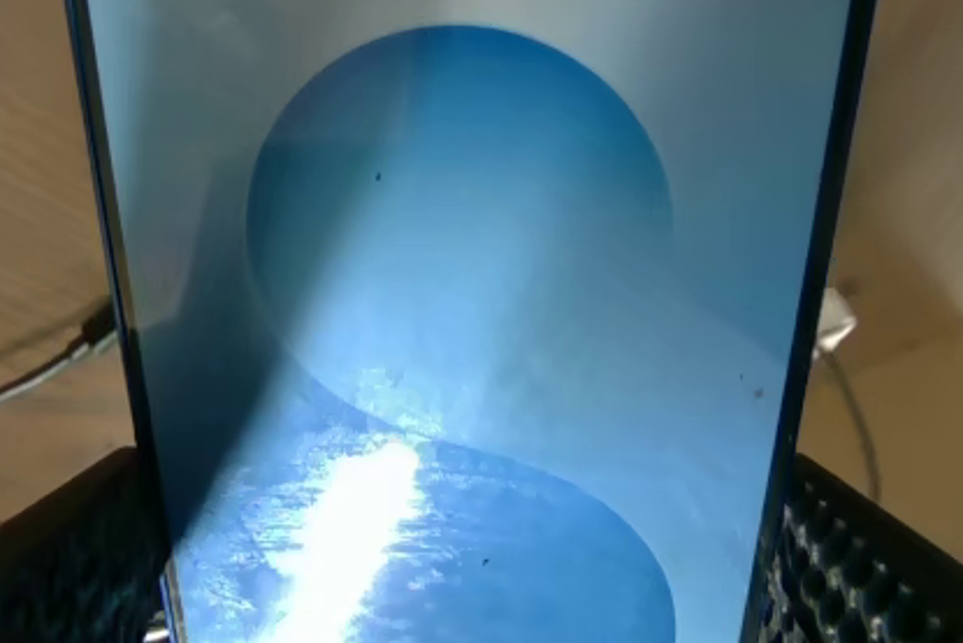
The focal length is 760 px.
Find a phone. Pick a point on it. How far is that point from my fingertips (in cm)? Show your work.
Where the fingertips would meet: pixel (460, 498), depth ≈ 9.5 cm
Phone: pixel (469, 35), depth ≈ 7.1 cm
Ahead = object depth − fingertip depth = 7.1 − 9.5 = -2.4 cm
Right of the fingertips ≈ 0.1 cm
Down from the fingertips ≈ -5.2 cm
Straight-line distance = √(ahead² + right² + down²) = √((-2.4)² + 0.1² + (-5.2)²) = 5.7 cm
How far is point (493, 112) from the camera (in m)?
0.073
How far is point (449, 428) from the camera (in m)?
0.085
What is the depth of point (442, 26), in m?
0.071
